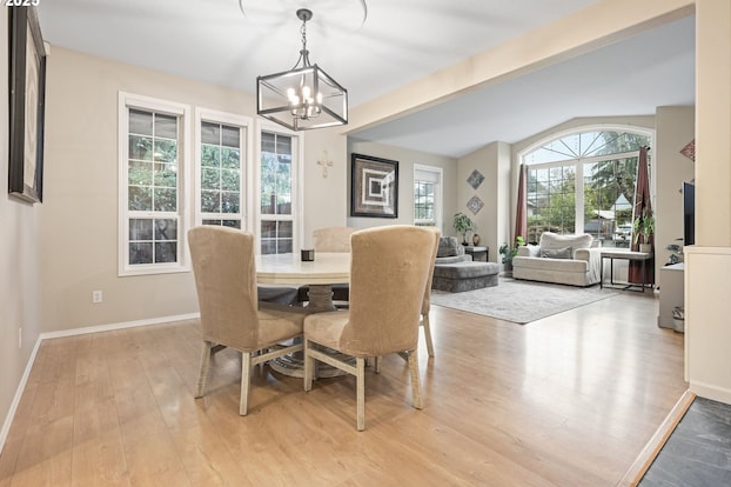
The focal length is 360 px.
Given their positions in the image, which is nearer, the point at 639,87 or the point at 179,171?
the point at 179,171

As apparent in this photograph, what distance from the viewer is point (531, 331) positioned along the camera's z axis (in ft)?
11.2

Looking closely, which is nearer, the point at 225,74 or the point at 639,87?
the point at 225,74

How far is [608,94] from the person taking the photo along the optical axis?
5.29 meters

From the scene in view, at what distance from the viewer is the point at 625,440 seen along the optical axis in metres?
1.65

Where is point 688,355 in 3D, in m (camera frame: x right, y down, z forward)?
(1.92, 0.67, 2.17)

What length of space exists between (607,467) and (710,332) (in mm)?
1256

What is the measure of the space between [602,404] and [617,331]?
71.1 inches

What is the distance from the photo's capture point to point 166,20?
111 inches

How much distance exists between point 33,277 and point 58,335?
27.7 inches

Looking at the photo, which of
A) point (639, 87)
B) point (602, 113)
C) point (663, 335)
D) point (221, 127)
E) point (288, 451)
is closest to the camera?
point (288, 451)

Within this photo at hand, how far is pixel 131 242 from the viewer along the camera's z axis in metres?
3.57

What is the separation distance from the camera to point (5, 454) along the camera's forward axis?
1505 millimetres

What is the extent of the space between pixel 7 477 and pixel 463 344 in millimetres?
2759

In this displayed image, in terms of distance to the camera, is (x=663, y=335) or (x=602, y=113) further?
(x=602, y=113)

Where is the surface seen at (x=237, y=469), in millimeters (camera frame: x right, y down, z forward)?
(-508, 899, 1427)

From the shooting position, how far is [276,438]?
165cm

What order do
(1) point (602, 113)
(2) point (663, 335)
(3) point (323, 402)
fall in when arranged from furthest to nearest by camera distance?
1. (1) point (602, 113)
2. (2) point (663, 335)
3. (3) point (323, 402)

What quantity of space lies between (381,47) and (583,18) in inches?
63.0

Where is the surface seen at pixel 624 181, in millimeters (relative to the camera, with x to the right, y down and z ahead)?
(4589, -1096, 6395)

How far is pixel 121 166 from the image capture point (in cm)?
340

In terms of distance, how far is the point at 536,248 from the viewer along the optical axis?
22.1ft

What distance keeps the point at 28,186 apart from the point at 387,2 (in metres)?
2.69
